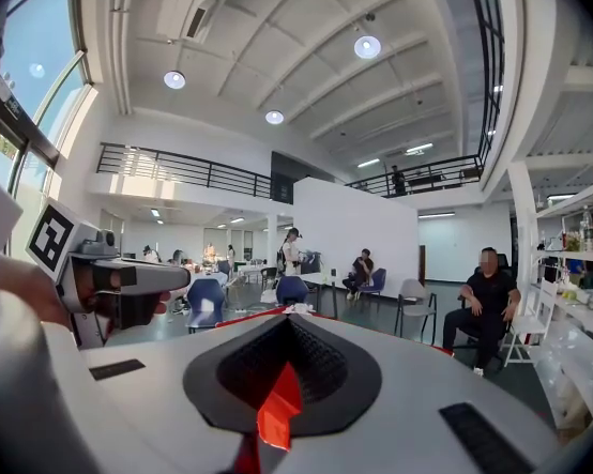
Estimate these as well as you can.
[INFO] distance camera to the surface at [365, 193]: 381 centimetres
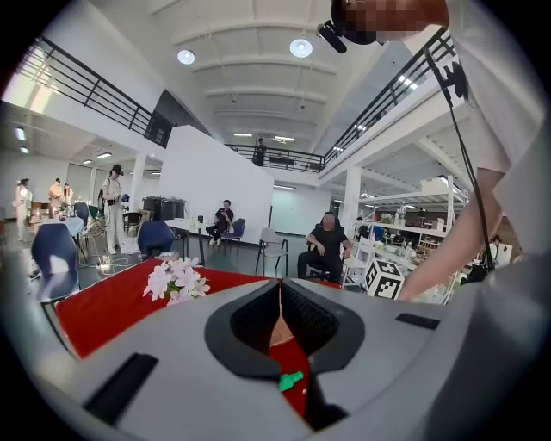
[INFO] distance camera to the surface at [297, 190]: 557 centimetres
